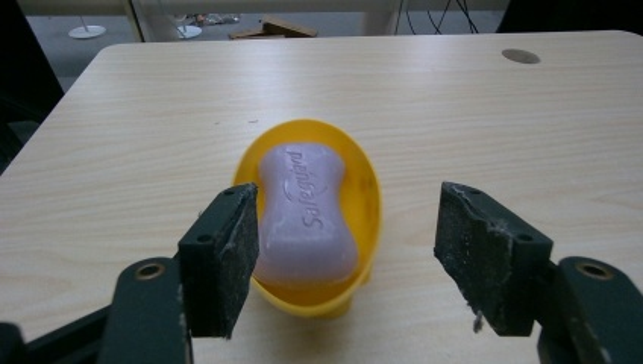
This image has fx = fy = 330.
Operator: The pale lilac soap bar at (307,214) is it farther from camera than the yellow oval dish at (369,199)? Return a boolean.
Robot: false
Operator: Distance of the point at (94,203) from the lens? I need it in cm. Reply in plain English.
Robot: The point at (94,203) lies at roughly 23.0 cm from the camera.
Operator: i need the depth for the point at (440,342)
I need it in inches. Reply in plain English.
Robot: Along the camera's viewing axis, the point at (440,342) is 6.8 in out.
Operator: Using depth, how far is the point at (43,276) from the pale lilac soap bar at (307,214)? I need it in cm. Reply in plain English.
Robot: The 3D distance between the point at (43,276) and the pale lilac soap bar at (307,214) comes to 16.3 cm.
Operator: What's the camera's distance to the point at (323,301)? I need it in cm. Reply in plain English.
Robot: The distance from the camera to the point at (323,301) is 14.2 cm.
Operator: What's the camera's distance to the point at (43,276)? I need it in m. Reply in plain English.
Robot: The point at (43,276) lies at roughly 0.188 m from the camera.
